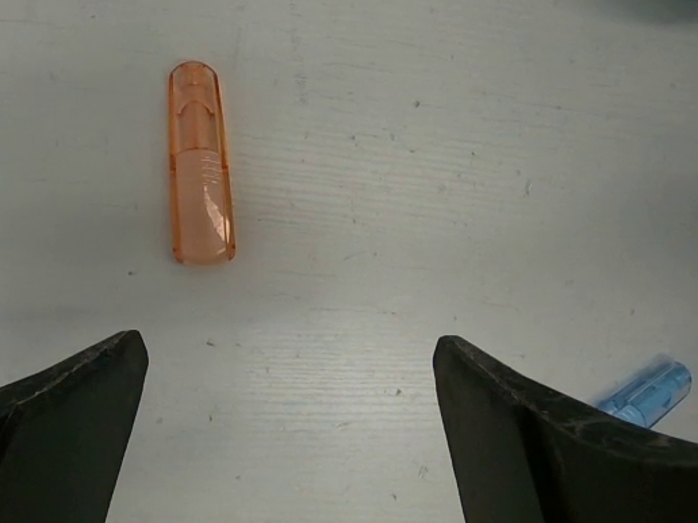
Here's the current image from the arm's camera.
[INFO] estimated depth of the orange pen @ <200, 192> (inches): 8.8
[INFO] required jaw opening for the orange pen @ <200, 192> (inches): 0.9
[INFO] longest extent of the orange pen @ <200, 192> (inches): 3.3
